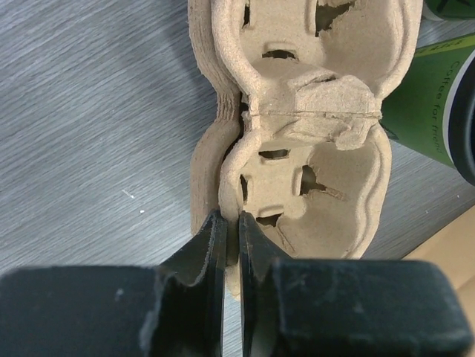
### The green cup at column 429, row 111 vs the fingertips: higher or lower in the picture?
higher

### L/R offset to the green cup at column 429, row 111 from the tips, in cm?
right: 10.5

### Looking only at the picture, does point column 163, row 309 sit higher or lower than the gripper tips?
lower

